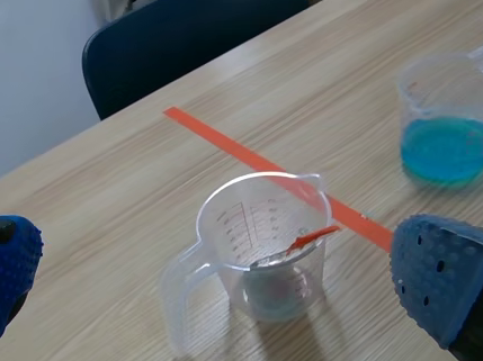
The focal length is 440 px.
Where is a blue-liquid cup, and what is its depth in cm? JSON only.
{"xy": [449, 128], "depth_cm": 36.1}
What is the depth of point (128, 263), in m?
0.44
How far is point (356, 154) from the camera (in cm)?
46.5
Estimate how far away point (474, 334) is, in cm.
7.8
